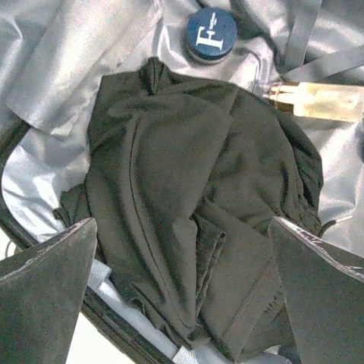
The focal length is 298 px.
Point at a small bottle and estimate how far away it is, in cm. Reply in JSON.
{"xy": [319, 101], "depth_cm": 32.5}
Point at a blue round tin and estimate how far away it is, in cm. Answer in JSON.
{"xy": [211, 32], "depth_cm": 36.7}
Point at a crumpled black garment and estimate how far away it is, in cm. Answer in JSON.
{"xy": [190, 197], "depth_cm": 27.8}
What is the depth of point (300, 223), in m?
0.29
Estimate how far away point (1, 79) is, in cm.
32.0
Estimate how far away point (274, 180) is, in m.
0.29
